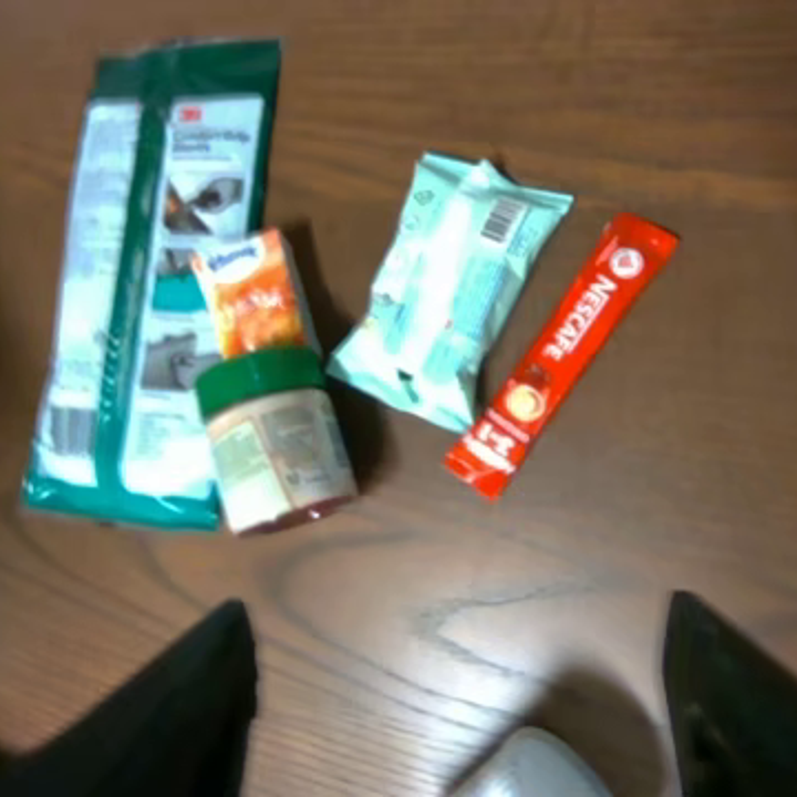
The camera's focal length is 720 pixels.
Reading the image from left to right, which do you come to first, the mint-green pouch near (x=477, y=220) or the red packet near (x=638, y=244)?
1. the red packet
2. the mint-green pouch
2
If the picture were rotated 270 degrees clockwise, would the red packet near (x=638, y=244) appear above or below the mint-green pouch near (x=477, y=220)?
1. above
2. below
1
